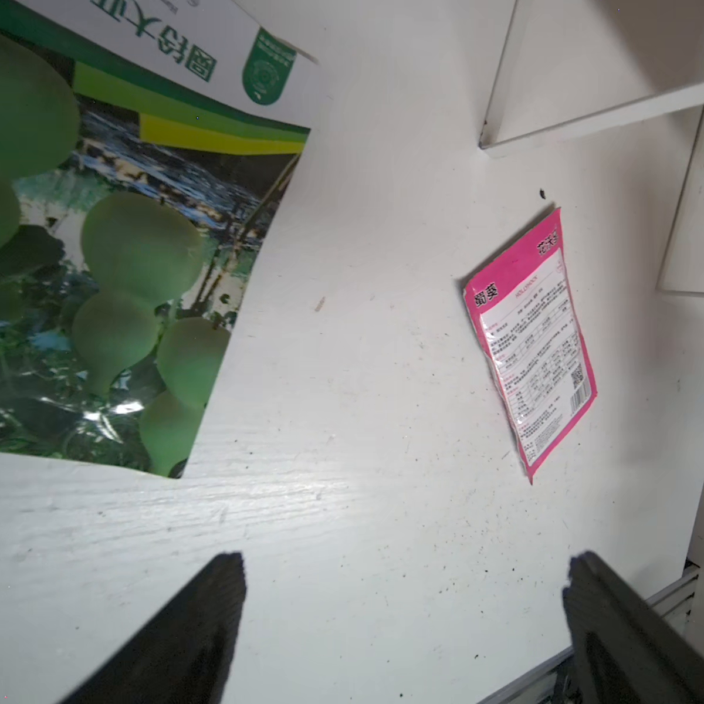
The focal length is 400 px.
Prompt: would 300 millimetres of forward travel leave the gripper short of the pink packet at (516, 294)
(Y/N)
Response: N

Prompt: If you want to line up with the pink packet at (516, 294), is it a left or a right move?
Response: right

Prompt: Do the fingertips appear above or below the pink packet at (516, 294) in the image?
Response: below

